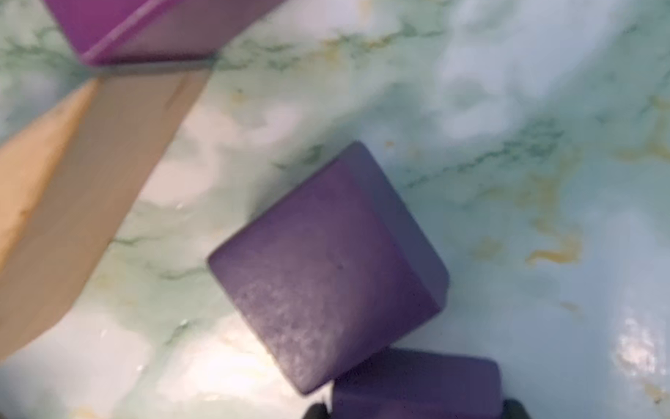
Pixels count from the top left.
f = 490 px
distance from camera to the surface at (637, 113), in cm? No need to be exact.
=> Close to 8 centimetres.
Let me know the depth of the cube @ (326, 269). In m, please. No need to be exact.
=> 0.08 metres, roughly.
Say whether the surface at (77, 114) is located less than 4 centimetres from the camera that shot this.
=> No
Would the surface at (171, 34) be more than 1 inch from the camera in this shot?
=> Yes
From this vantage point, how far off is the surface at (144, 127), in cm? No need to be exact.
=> Approximately 9 centimetres.
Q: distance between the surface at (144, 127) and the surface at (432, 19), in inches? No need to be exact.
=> Close to 2 inches.
